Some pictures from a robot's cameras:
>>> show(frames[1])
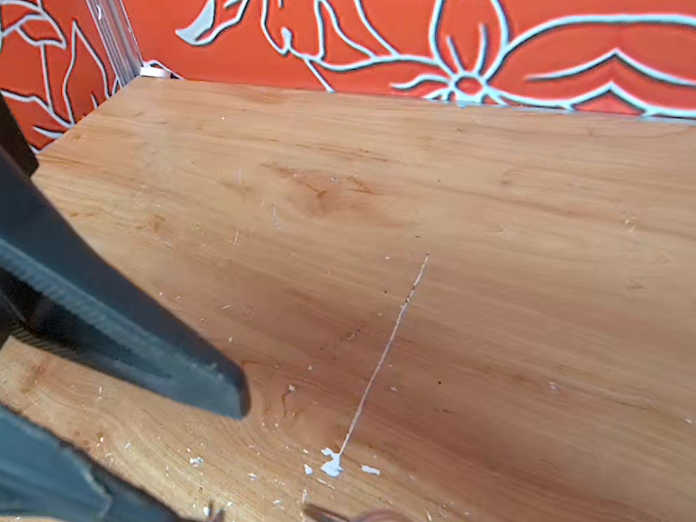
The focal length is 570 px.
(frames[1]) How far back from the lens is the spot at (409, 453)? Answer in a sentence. Its depth is about 33.9 centimeters.
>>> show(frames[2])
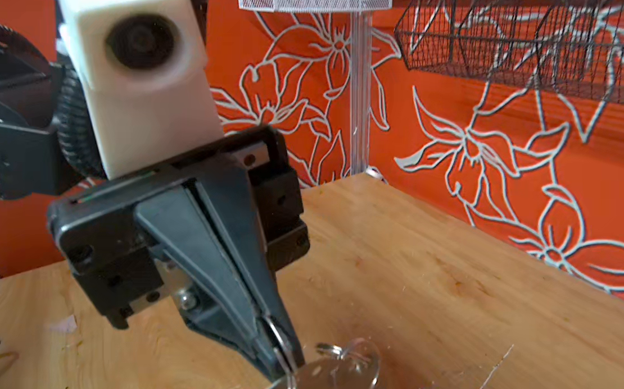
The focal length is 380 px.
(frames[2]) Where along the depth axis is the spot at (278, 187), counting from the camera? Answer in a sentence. It's 20.0 centimeters away.
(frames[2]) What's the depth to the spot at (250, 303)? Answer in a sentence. It's about 13.0 centimeters away.
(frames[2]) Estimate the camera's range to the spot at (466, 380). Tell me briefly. Maybe 40.0 centimeters.
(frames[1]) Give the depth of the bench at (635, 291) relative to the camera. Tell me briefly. About 40.4 centimeters.
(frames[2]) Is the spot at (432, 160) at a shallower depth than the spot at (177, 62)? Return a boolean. false
